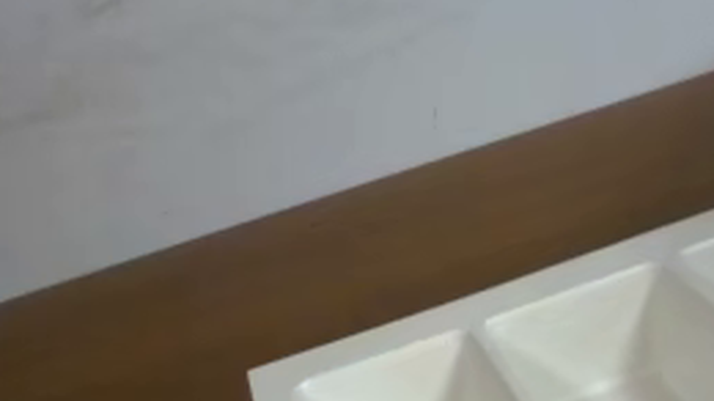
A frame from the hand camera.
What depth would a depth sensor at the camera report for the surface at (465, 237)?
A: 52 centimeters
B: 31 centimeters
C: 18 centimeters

A

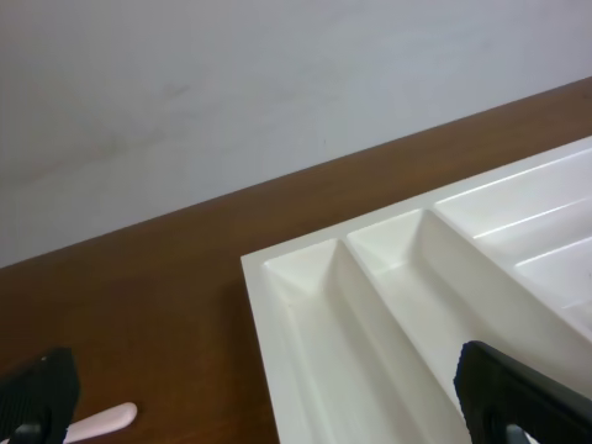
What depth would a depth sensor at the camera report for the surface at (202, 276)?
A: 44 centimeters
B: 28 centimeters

A

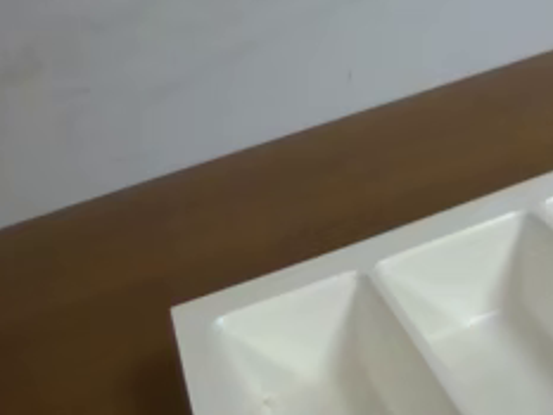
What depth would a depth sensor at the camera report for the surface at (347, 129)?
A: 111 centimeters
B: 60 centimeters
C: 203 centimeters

B

